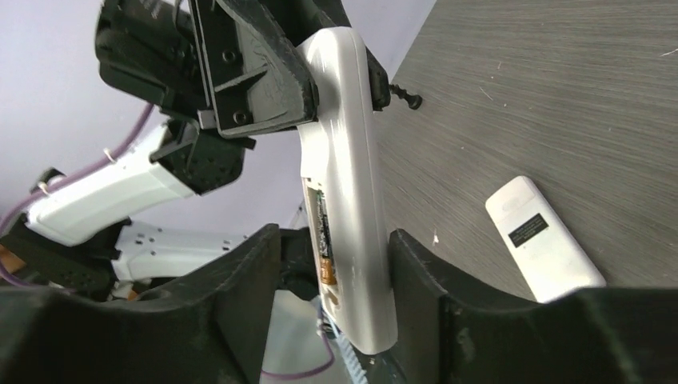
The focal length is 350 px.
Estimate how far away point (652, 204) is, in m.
0.27
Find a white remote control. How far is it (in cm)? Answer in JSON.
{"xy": [559, 271], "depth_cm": 29.8}
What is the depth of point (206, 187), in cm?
31.9
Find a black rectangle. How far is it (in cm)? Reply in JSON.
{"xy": [535, 226], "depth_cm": 32.9}
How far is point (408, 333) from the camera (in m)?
0.10
